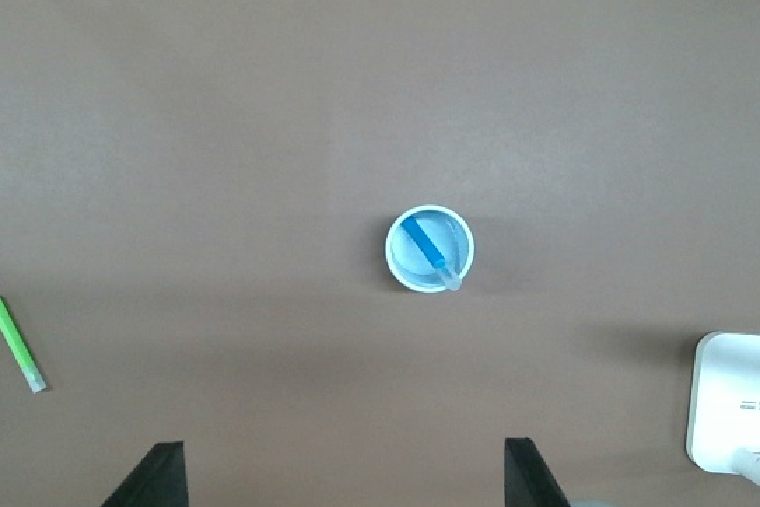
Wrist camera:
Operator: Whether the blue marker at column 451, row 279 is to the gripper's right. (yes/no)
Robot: yes
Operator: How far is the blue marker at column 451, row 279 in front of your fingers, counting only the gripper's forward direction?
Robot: about 39cm
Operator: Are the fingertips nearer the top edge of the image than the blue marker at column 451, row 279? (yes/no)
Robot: no
